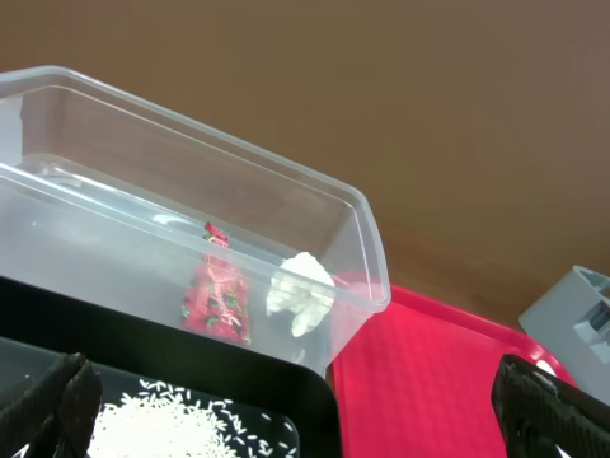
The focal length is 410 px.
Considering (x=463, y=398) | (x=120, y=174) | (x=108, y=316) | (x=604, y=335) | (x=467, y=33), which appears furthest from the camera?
(x=467, y=33)

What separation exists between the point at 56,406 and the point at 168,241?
0.17m

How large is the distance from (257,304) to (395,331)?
0.21 m

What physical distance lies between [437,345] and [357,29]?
0.39 m

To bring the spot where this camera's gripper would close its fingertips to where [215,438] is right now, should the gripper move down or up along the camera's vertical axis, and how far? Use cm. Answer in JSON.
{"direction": "down", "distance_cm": 9.5}

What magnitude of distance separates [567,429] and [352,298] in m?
0.19

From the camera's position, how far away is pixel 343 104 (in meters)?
0.56

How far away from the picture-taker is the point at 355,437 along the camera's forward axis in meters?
0.30

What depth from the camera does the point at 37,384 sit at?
7.4cm

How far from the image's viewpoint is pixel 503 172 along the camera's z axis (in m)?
0.61

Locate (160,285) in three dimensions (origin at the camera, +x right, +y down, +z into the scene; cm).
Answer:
(-9.2, 3.6, 26.0)

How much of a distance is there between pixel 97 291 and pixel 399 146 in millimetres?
454

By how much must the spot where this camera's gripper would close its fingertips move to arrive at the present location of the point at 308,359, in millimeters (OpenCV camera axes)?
(5, 58, 194)

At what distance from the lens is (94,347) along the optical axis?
10.07 inches

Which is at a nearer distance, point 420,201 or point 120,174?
point 120,174

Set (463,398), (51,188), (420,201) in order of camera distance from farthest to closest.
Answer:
(420,201) → (463,398) → (51,188)

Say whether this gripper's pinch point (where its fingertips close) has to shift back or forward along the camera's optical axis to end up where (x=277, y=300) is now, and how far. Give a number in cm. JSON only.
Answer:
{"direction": "forward", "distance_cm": 16.6}

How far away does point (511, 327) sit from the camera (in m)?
0.54

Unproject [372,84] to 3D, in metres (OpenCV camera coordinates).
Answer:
(0.090, -0.192, 0.551)

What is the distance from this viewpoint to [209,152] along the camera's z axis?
0.40 metres

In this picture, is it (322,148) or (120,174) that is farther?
(322,148)

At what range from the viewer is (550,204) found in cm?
64.0

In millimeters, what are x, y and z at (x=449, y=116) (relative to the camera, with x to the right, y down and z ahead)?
(199, -155, 572)

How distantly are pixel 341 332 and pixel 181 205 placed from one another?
0.776ft

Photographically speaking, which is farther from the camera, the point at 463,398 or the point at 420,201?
the point at 420,201

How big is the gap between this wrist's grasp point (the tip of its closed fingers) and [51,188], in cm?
19.3

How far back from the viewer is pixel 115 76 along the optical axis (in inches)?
21.50
